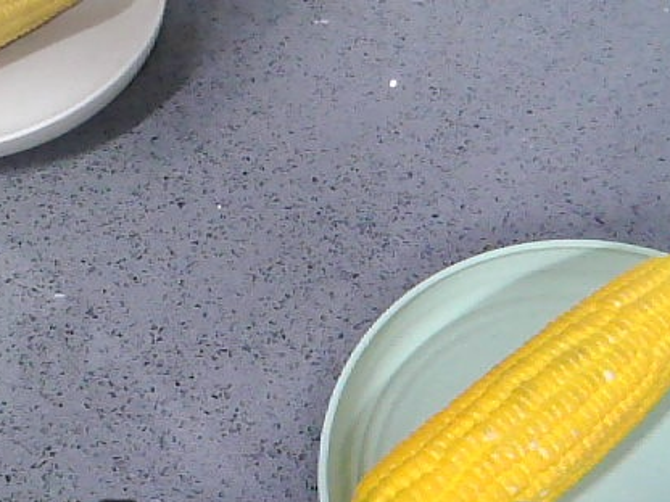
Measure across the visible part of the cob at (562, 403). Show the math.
Real size ~ 4.6 cm
Edges: (515, 351), (606, 453)
Apparent size = sqrt((606 - 515)**2 + (453 - 351)**2) = 137 px
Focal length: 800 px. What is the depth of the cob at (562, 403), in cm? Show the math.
Distance = focal length * real size / apparent size = 800 * 4.6 / 137 = 26.9 cm
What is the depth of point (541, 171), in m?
0.368
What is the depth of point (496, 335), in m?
0.321
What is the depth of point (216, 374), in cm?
32.5
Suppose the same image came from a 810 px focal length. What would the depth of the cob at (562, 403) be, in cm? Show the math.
Distance = focal length * real size / apparent size = 810 * 4.6 / 137 = 27.2 cm
